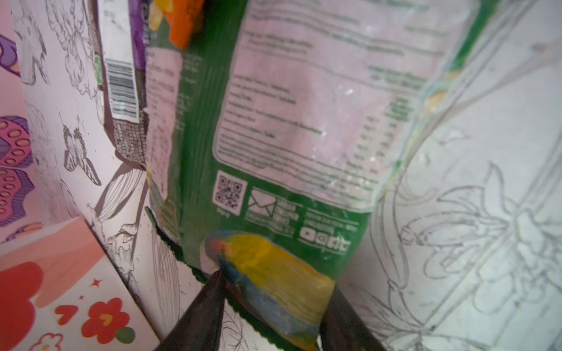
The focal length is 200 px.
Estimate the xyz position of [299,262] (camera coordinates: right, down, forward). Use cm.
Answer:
(1.0, 2.9, 6.7)

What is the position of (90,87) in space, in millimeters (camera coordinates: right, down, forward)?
(-157, -69, 172)

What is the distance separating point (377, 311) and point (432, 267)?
0.031m

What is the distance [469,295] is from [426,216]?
0.029m

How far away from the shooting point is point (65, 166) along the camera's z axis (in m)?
0.247

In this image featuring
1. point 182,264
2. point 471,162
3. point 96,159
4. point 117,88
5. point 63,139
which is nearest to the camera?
point 471,162

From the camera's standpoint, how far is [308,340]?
0.253ft

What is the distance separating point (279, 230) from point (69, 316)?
0.792 feet

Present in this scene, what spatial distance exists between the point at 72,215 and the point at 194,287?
24.9 cm

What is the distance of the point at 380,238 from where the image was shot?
0.258 ft

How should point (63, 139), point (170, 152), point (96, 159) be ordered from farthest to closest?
point (63, 139) > point (96, 159) > point (170, 152)

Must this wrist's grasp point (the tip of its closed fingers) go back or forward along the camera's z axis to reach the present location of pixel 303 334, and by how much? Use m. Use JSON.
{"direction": "back", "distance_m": 0.019}

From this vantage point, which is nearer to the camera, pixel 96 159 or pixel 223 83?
pixel 223 83

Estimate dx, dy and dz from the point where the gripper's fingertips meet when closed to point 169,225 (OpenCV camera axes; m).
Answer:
(-0.049, -0.025, 0.004)

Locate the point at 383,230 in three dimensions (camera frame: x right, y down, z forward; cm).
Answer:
(4.5, 2.2, 7.8)

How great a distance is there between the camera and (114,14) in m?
0.100

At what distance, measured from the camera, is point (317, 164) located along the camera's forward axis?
62mm

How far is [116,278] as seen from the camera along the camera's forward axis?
221 mm

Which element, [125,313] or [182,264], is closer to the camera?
[182,264]

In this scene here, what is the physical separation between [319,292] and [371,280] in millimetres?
31

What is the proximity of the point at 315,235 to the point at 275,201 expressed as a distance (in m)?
0.017

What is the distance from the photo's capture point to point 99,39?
0.364ft

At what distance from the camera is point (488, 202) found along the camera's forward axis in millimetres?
61

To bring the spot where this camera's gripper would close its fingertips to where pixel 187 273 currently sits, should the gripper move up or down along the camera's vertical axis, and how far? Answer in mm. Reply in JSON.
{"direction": "down", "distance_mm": 24}

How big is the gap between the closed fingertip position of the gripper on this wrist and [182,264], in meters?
0.095

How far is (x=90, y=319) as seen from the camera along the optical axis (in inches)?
7.35
